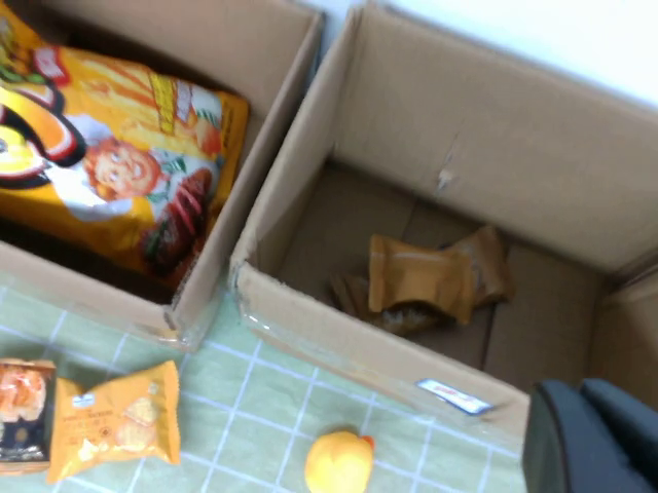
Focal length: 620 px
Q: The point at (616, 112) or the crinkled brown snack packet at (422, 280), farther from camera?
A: The crinkled brown snack packet at (422, 280).
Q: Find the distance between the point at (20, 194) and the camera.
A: About 411 mm.
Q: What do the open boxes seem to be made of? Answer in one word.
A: Cardboard
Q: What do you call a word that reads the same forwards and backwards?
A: A palindrome
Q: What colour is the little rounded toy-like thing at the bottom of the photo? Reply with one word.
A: Yellow
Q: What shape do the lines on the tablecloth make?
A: A grid of squares
